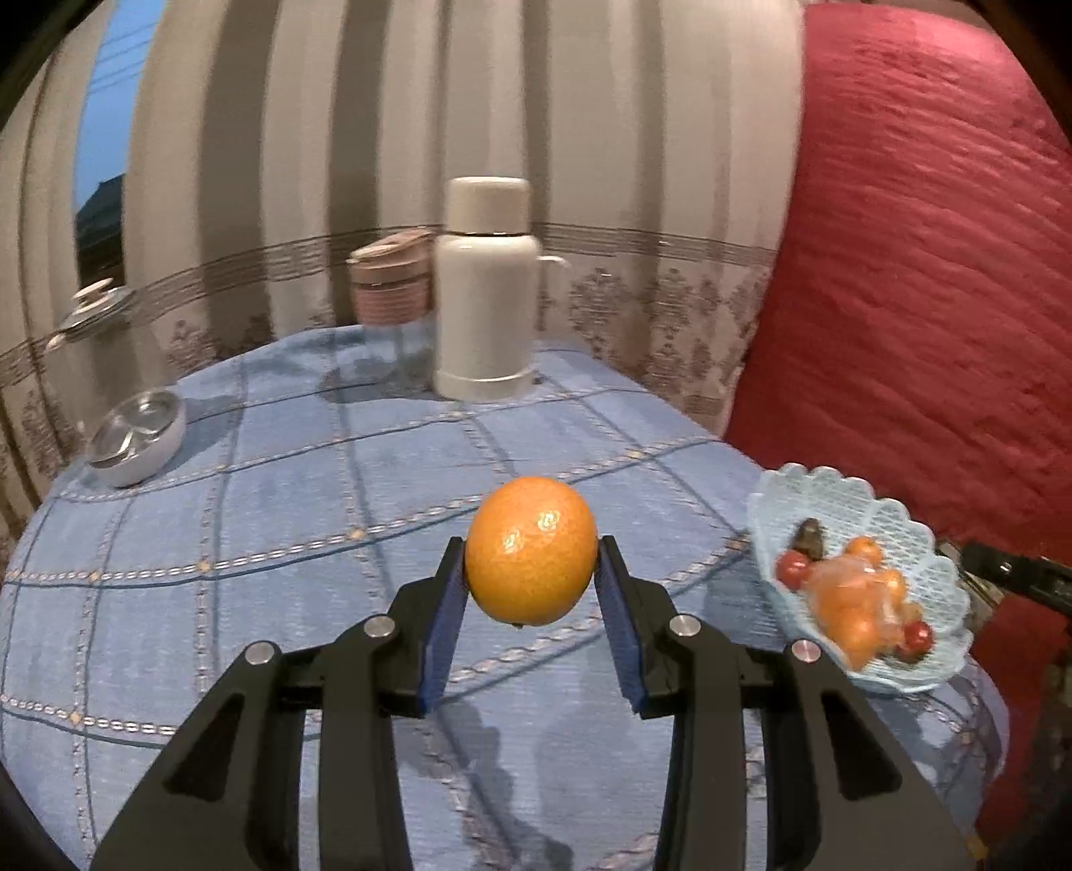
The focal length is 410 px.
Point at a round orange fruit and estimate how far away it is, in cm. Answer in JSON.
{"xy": [530, 545], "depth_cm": 10.2}
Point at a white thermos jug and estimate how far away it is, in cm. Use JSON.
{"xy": [489, 261], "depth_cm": 37.9}
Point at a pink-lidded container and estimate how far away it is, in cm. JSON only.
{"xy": [388, 270], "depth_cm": 36.6}
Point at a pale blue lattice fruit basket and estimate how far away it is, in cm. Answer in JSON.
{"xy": [790, 494], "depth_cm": 28.3}
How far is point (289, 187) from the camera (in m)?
0.38
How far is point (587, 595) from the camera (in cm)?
24.7
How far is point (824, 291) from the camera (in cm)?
82.7
